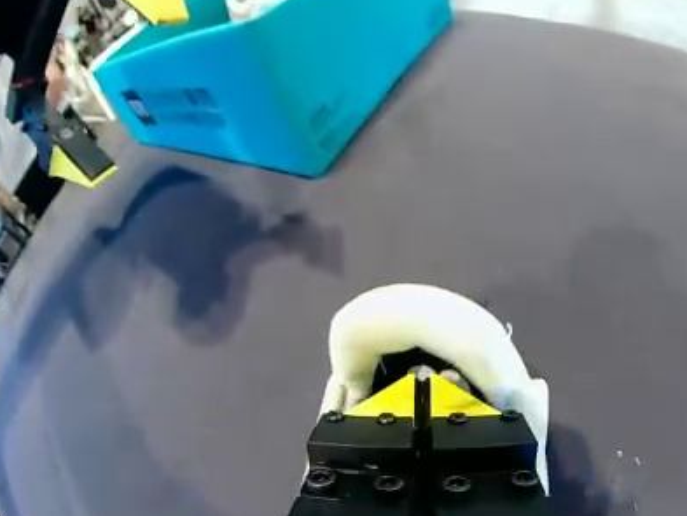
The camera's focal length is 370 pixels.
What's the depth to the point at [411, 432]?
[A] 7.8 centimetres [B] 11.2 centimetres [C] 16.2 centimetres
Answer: [A]
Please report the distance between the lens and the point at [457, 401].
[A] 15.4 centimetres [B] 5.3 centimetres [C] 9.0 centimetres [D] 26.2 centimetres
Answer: [C]
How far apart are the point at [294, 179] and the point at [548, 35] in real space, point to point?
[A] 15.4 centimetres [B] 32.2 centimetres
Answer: [B]
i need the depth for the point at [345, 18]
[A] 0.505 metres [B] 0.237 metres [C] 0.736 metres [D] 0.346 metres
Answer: [B]
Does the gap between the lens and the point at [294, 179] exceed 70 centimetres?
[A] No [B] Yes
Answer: [A]
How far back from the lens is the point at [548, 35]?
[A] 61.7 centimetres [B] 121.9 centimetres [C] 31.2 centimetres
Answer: [C]
